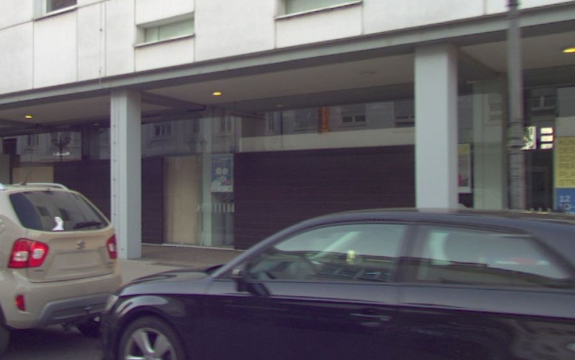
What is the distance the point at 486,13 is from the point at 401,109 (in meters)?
7.85

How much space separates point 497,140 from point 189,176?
688 cm

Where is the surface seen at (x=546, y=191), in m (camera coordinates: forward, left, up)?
(17.57, -6.10, -0.26)

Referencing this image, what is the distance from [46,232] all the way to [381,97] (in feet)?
34.9

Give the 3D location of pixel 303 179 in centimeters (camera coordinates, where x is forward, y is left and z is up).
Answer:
(1417, -29, 3)

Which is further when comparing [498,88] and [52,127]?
[52,127]

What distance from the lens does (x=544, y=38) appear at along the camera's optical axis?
1016cm

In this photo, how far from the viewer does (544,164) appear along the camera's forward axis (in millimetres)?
21148

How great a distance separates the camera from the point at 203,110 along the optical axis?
51.3 ft

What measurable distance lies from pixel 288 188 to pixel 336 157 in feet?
4.22

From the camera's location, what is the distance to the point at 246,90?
13.5 metres

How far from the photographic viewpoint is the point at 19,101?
1444cm

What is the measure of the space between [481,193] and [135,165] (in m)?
6.62

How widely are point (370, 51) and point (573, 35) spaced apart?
8.70 ft

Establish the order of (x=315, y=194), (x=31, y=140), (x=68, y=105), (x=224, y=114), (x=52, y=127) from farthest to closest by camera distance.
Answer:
(x=31, y=140) → (x=52, y=127) → (x=224, y=114) → (x=68, y=105) → (x=315, y=194)

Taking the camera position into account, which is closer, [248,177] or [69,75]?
[69,75]

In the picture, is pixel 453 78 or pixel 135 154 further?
pixel 135 154

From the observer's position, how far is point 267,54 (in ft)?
36.7

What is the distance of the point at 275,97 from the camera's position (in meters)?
14.6

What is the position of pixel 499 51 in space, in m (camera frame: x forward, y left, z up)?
(10.85, -3.12, 1.90)

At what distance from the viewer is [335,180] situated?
13.8 m

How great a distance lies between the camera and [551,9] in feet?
30.2

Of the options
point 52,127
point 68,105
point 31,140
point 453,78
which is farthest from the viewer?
point 31,140
